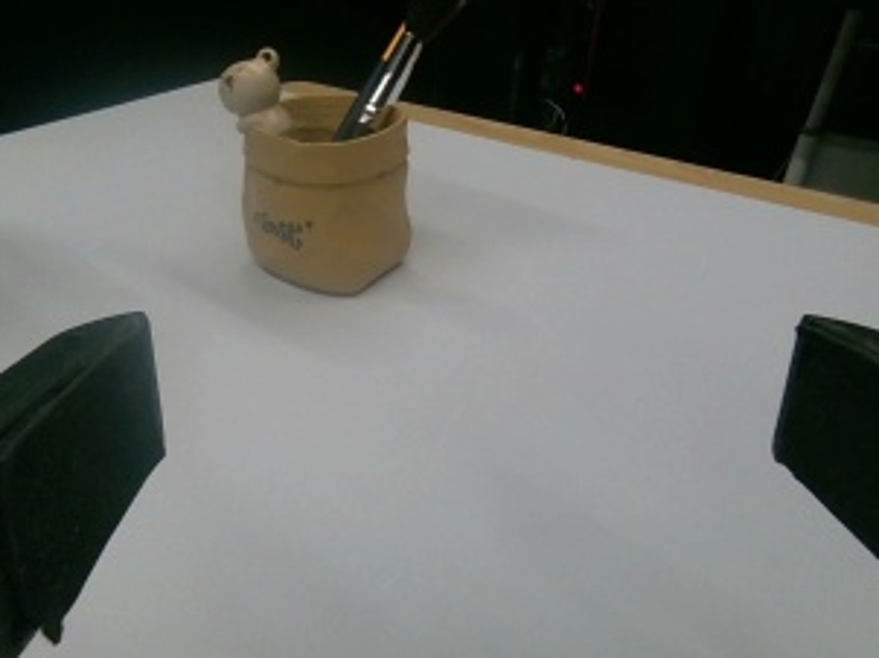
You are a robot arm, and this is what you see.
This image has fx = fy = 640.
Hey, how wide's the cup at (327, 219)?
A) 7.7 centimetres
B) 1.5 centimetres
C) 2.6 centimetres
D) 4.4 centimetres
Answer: A
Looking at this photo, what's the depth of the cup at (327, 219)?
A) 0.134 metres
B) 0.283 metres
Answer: B
